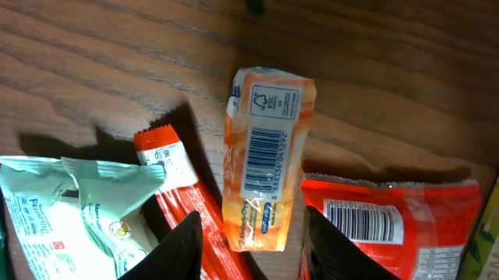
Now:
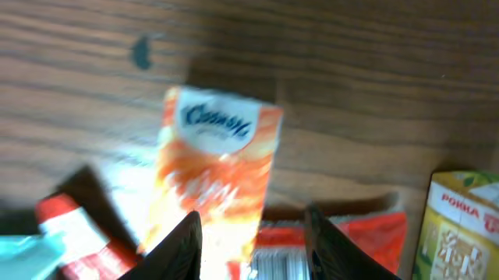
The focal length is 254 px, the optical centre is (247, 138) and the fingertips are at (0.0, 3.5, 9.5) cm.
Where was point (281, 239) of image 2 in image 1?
[359, 195]
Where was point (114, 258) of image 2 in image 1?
[201, 195]
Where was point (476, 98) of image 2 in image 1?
out of view
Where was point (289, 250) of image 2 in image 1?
[369, 207]
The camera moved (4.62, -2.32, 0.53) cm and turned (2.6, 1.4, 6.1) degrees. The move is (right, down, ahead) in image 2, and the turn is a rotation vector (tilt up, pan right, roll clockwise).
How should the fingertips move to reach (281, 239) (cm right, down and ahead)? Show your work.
Match in image 1: (359, 195)
Lens distortion: small
Corrected for the turn = (359, 195) rotated by (-2.6, -1.4, -6.1) degrees = (359, 195)
Parallax in x = 359 - 281 = 78 px
Pixels from centre = 359 - 247 = 112 px
Depth = (focal length * move right - pixels from centre * move ahead) / parallax = (254 * 4.62 - 112 * 0.53) / 78 = (1173.48 - 59.36) / 78 = 1114.12 / 78 = 14.3 cm
Right of the camera = (x - centre x) * depth / focal length = (281 - 247) * 14.3 / 254 = 1.9 cm
Down from the camera = (y - centre y) * depth / focal length = (239 - 138) * 14.3 / 254 = 5.7 cm
From the fingertips = (right, down, depth) - fingertips = (1.9, 5.7, 14.3) - (0.0, 3.5, 9.5) = (1.9, 2.2, 4.8) cm
Would closing now pinch that exact spot? no
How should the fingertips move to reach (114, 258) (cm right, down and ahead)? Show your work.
Match in image 1: (201, 195)
Lens distortion: small
Corrected for the turn = (201, 195) rotated by (-2.6, -1.4, -6.1) degrees = (201, 213)
Parallax in x = 201 - 114 = 87 px
Pixels from centre = 201 - 247 = -46 px
Depth = (focal length * move right - pixels from centre * move ahead) / parallax = (254 * 4.62 - (-46) * 0.53) / 87 = (1173.48 - (-24.38)) / 87 = 1197.86 / 87 = 13.8 cm
Right of the camera: about -7.4 cm
Down from the camera: about 6.6 cm
From the fingertips = (right, down, depth) - fingertips = (-7.4, 6.6, 13.8) - (0.0, 3.5, 9.5) = (-7.4, 3.1, 4.3) cm
Would closing now pinch that exact spot? no
